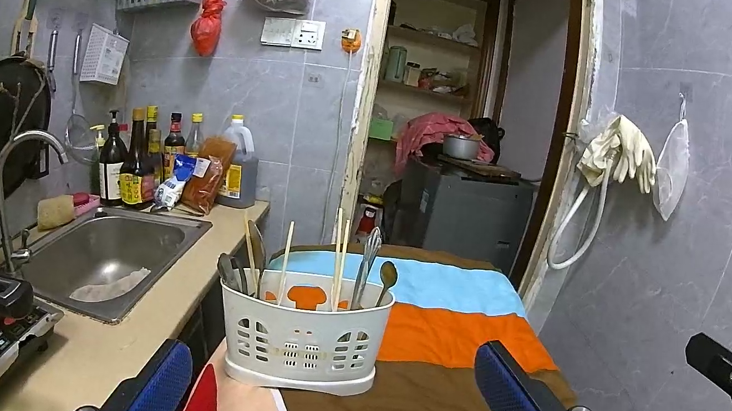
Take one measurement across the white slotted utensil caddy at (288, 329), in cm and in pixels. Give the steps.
Physical size ≈ 17.4 cm
Edges: (225, 322), (381, 341)
Size in pixels = √((381 − 225)² + (341 − 322)²) = 157 px
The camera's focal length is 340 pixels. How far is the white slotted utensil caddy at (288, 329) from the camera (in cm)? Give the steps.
Distance = focal length × physical size ÷ size in pixels = 340 × 17.4 ÷ 157 = 37.7 cm
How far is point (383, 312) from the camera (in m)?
0.350
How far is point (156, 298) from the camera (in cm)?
48.7
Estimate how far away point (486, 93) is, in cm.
192.0
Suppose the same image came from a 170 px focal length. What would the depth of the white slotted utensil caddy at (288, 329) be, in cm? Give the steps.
Distance = focal length × physical size ÷ size in pixels = 170 × 17.4 ÷ 157 = 18.8 cm
